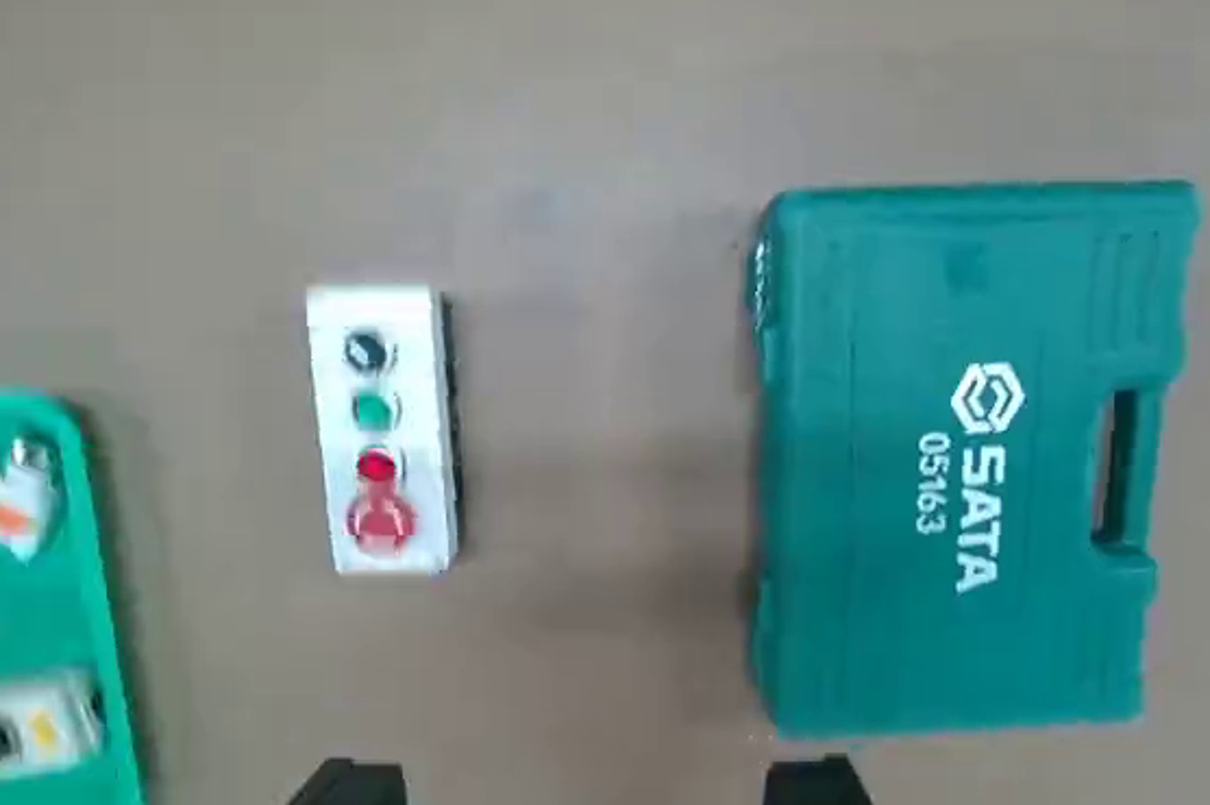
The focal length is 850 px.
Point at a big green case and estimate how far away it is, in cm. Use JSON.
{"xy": [982, 327], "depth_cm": 49.5}
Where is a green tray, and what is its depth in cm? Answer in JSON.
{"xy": [51, 621], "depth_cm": 58.4}
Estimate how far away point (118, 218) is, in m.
0.53
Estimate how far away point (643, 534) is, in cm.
58.8
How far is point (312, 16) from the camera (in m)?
0.50
